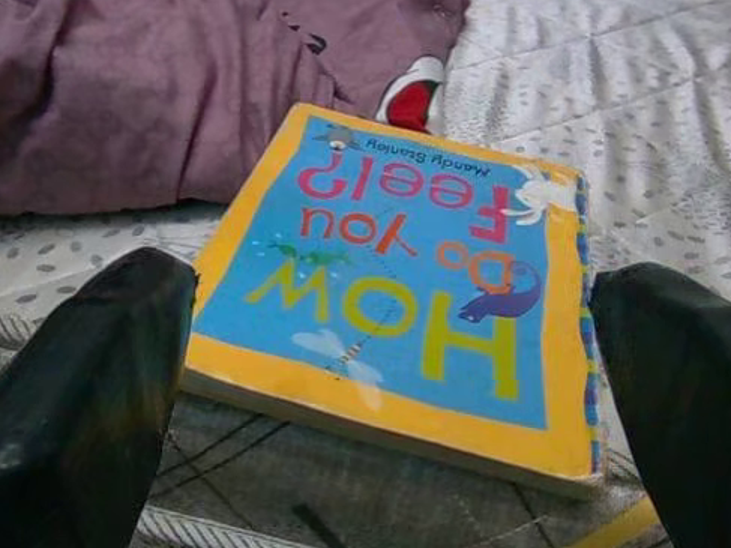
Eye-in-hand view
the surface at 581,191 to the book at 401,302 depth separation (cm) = 7
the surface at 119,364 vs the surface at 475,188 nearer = surface at 119,364
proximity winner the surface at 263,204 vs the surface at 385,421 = surface at 385,421
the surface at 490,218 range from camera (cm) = 30
